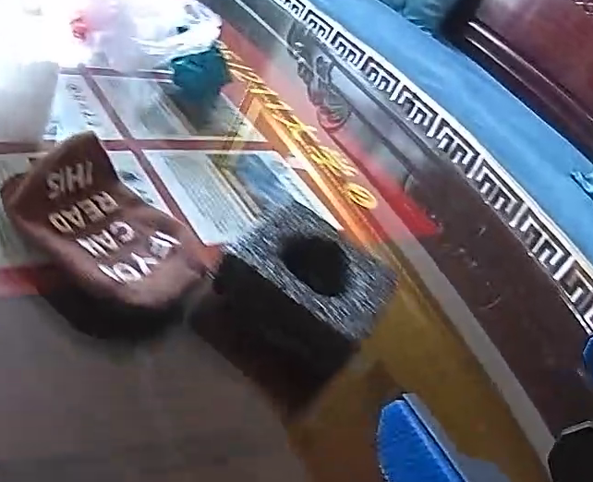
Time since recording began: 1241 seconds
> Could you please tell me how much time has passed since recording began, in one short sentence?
It has been 1241 seconds since recording began.
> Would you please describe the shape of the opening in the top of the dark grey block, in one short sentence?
The opening is round.
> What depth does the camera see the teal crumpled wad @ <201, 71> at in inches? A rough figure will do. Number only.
14
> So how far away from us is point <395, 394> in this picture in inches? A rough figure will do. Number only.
10
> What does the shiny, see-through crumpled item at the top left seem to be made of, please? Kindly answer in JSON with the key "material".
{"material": "plastic"}
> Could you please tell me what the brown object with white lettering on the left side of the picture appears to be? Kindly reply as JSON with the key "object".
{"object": "sock"}
